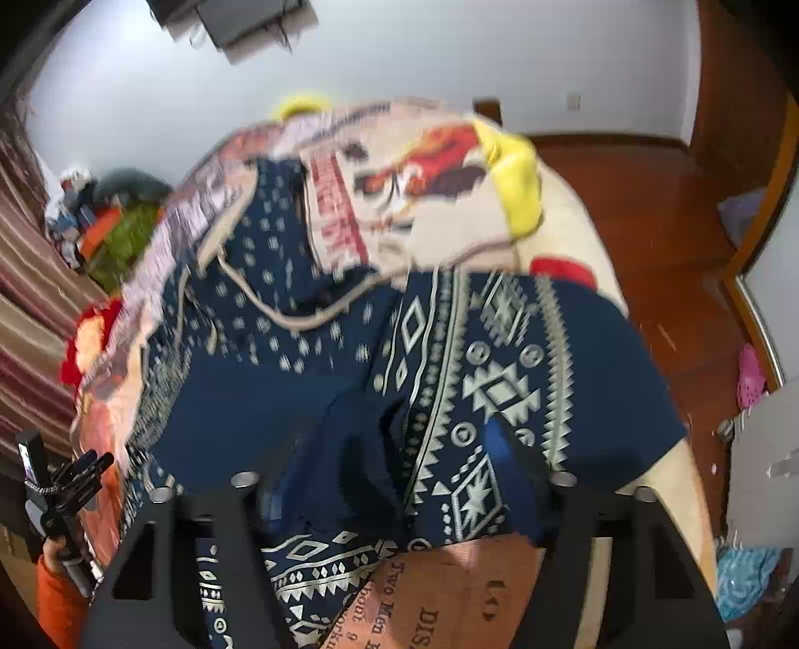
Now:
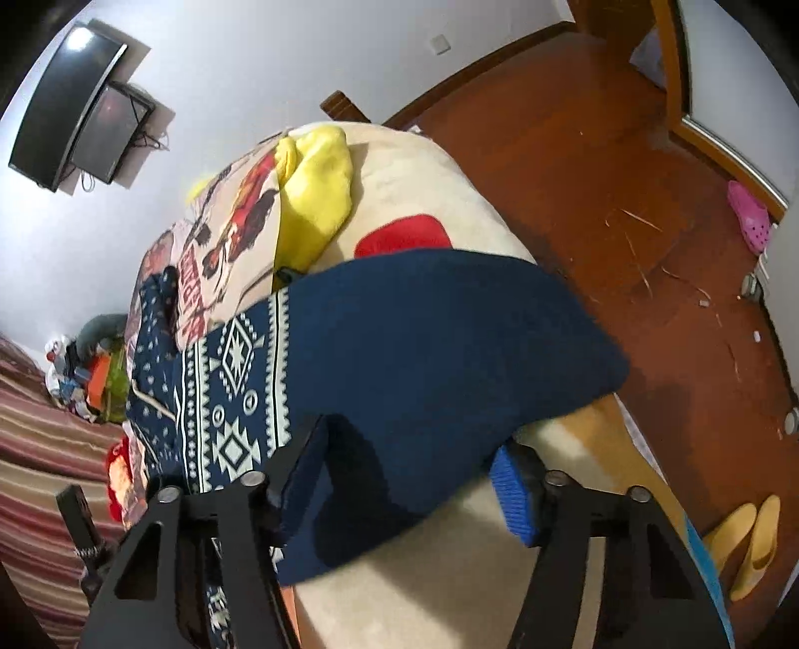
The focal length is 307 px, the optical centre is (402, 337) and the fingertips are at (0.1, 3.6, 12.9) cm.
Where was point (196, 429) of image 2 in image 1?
[443, 356]
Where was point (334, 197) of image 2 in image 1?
[531, 209]
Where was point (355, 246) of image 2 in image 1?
[533, 258]
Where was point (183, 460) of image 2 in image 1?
[408, 382]
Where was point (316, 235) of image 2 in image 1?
[508, 228]
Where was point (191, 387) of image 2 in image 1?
[443, 312]
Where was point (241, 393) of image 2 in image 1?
[518, 344]
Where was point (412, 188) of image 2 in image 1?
[577, 237]
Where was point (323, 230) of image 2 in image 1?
[514, 228]
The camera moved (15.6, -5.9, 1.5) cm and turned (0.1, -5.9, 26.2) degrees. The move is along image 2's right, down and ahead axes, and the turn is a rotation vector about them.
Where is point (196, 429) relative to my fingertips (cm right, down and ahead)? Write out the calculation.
In image 1: (443, 356)
Lens distortion: too large to triangulate
Estimated depth ≈ 14.0 cm
Right of the camera ≈ -11.7 cm
Down from the camera ≈ 5.2 cm
Offset = (right, down, depth) - fingertips = (-11.7, 5.2, 14.0) - (0.1, 3.6, 12.9) = (-11.8, 1.6, 1.1) cm
If I closed now, would that point be between the fingertips? no
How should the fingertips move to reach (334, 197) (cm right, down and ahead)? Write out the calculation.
In image 1: (531, 209)
Lens distortion: too large to triangulate
Estimated depth ≈ 26.3 cm
Right of the camera ≈ -6.4 cm
Down from the camera ≈ -13.2 cm
Offset = (right, down, depth) - fingertips = (-6.4, -13.2, 26.3) - (0.1, 3.6, 12.9) = (-6.5, -16.8, 13.4) cm
If I closed now, would that point be between the fingertips? no
